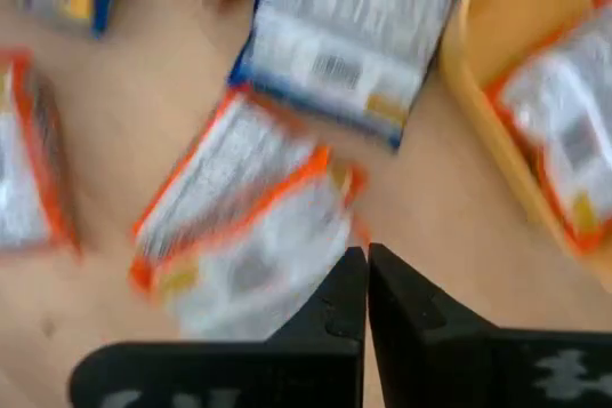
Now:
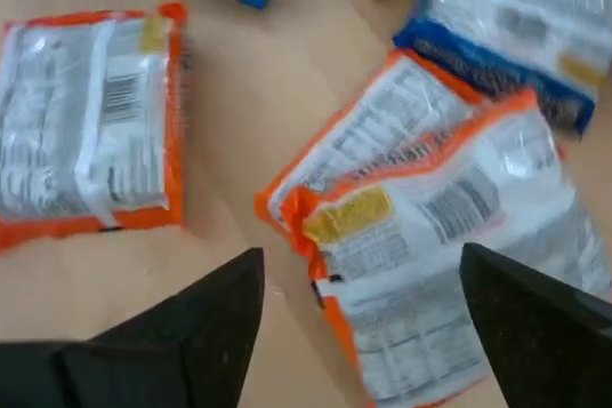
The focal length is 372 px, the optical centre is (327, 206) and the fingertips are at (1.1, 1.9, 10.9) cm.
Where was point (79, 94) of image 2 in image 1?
out of view
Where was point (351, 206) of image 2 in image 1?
[175, 275]
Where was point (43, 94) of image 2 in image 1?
out of view
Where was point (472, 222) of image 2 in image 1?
[257, 280]
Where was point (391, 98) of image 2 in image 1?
[224, 144]
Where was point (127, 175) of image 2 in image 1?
[15, 222]
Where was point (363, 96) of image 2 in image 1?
[202, 142]
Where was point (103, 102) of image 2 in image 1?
out of view
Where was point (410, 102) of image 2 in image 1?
[239, 148]
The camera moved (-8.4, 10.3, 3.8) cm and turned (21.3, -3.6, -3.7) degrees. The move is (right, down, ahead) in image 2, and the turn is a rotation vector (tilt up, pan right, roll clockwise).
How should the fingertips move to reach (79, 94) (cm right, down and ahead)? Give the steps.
Same point in image 1: out of view, so can't triangulate
Estimated depth ≈ 20.2 cm
Right of the camera ≈ -13.7 cm
Down from the camera ≈ -6.2 cm
Offset = (right, down, depth) - fingertips = (-13.7, -6.2, 20.2) - (1.1, 1.9, 10.9) = (-14.8, -8.1, 9.3) cm
If I closed now, would that point be between the fingertips? no
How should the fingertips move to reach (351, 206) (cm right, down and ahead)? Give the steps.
Same point in image 1: (175, 275)
Lens distortion: small
With the camera's turn undone = (175, 275) rotated by (-21.3, 3.6, 3.7) degrees = (172, 421)
Disparity in y = 421 - 206 = 215 px
Pixels from centre = 421 - 206 = 215 px
Depth = (focal length * move down - pixels from centre * move ahead) / disparity = (372 * 10.3 - 215 * 3.8) / 215 = (3831.6 - 817) / 215 = 3014.6 / 215 = 14.0 cm
Right of the camera = (x - centre x) * depth / focal length = (351 - 327) * 14.0 / 372 = 0.9 cm
Down from the camera = (y - centre y) * depth / focal length = (206 - 206) * 14.0 / 372 = 0.0 cm
Offset = (right, down, depth) - fingertips = (0.9, 0.0, 14.0) - (1.1, 1.9, 10.9) = (-0.2, -1.9, 3.1) cm
If I closed now, would that point be between the fingertips? no
